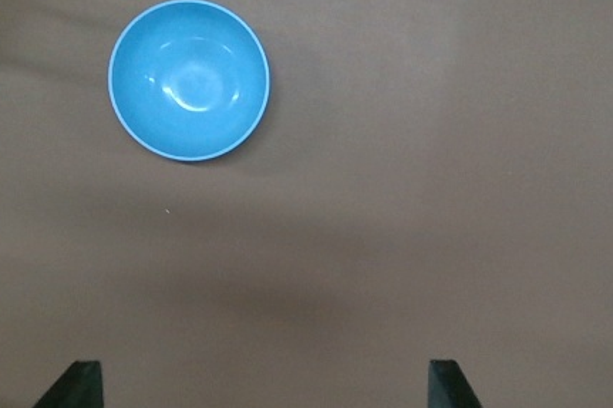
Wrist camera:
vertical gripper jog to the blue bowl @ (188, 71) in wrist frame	Up: 116 millimetres.
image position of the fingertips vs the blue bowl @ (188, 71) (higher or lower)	Lower.
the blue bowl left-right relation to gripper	Left.
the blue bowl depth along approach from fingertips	343 millimetres.
